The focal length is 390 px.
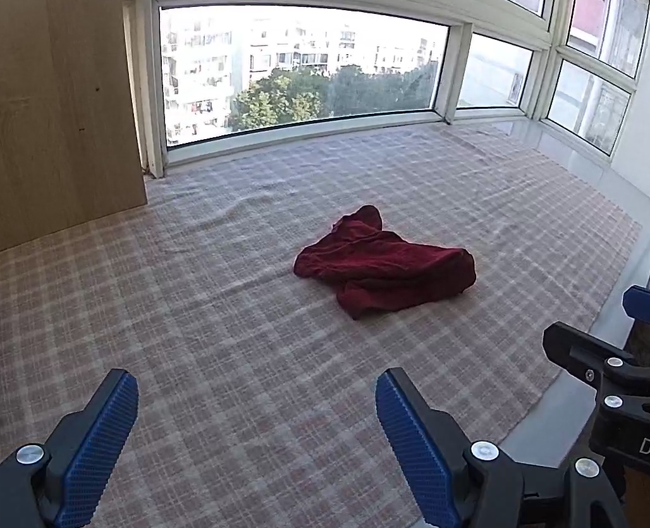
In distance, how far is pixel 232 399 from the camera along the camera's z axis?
14.17 inches

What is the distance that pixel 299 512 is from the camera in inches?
11.25

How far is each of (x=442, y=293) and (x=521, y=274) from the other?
186 millimetres

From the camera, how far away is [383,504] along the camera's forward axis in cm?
30.1

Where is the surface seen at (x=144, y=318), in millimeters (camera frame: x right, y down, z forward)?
(-208, 64, 416)

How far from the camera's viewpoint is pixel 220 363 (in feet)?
1.279

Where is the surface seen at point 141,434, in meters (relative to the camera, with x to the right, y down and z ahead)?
(-0.167, 0.162, 0.311)

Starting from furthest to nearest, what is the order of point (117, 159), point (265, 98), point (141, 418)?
1. point (265, 98)
2. point (117, 159)
3. point (141, 418)

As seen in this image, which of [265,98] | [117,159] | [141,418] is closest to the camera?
[141,418]

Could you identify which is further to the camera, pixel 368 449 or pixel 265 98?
pixel 265 98

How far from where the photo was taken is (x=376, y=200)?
2.263 ft

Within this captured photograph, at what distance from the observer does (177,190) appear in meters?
0.636

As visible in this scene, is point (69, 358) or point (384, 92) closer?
point (69, 358)

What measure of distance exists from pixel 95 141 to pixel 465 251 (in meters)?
0.557

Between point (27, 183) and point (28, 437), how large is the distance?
38.0 cm

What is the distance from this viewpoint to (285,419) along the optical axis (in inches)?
13.91

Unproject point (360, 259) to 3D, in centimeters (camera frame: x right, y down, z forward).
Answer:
(4.7, -0.6, 50.9)

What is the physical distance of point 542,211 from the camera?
0.777m

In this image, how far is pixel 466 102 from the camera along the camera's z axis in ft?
3.980

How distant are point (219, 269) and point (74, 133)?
0.305 meters

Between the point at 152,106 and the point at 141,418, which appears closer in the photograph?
the point at 141,418

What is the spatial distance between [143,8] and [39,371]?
0.545 meters

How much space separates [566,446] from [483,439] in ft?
0.423
